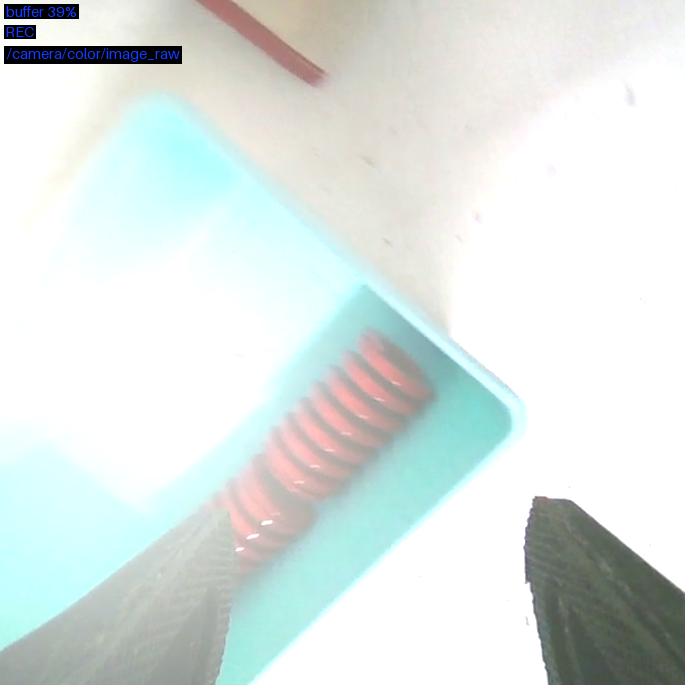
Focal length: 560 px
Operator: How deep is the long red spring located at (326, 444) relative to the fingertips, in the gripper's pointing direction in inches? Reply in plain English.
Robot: The gripper's remaining advance to be level with the long red spring located at (326, 444) is 2.7 inches.
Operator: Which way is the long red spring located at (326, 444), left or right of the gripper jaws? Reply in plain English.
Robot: With the gripper as reference, the long red spring located at (326, 444) sits to the left.
